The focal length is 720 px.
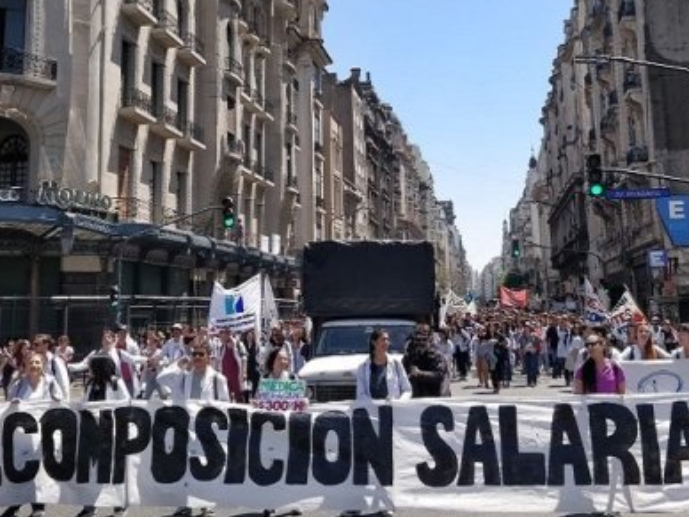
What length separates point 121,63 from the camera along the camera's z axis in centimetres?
3025

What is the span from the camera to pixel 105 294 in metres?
27.8

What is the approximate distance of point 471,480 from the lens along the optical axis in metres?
7.25

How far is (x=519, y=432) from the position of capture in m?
7.27

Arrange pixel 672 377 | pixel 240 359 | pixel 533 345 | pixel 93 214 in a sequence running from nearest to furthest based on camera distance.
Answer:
pixel 672 377 → pixel 240 359 → pixel 533 345 → pixel 93 214

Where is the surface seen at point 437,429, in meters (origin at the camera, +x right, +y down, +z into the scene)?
(0.96, 1.76, 7.43)

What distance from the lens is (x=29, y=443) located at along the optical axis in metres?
7.98

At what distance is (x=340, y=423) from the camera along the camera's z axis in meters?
7.53

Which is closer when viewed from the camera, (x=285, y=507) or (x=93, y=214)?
(x=285, y=507)

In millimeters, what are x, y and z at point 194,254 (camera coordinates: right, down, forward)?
(-6929, -169, 34163)

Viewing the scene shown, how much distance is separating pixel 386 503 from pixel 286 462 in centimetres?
110

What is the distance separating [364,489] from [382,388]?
1.15 m

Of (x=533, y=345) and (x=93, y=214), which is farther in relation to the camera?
(x=93, y=214)

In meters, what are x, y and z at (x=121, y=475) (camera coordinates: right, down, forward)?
(-2.32, 2.27, 7.77)

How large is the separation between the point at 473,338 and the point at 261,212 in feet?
82.3

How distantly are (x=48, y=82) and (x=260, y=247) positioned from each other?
67.0ft

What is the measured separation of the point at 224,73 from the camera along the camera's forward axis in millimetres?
38989

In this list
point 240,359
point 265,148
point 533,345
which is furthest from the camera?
point 265,148

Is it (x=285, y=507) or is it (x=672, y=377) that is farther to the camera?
(x=672, y=377)

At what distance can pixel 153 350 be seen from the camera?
1601 centimetres

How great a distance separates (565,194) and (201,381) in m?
66.9

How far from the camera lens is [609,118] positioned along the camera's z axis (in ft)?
152

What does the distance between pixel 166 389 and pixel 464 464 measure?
3.56 metres
